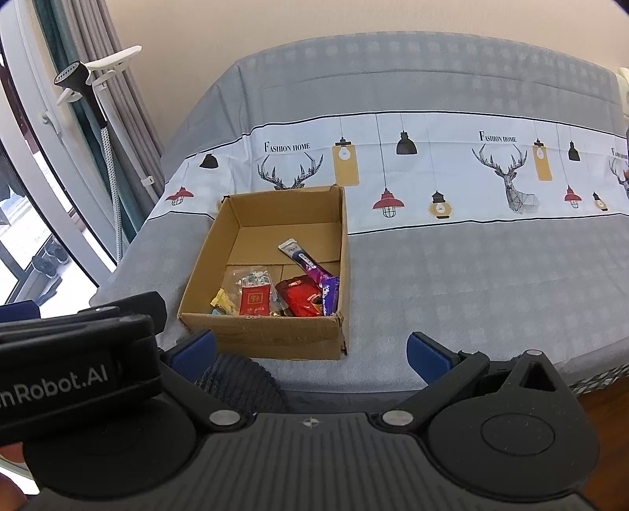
Where in the image do you see a red square packet, and how far from the camera (in mm)? It may not be in the frame, in which case answer 'skip'.
Answer:
254,301, 542 mm
Point to the glossy red bag. It may not be in the frame, in which case answer 'skip'.
Answer:
301,301
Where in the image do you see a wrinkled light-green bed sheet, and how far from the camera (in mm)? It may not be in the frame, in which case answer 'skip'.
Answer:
skip
Estimate the camera's range to the yellow candy. No need to be exact. It may not be in the frame, in which case answer 'skip'.
Answer:
approximately 562 mm
Measure how far the point at 85,131 and the point at 287,315 are from each other. No need to be exact.
Answer:
approximately 982 mm
How much is the distance from the point at 519,182 to the point at 476,236? No need to be exact.
Answer:
approximately 252 mm
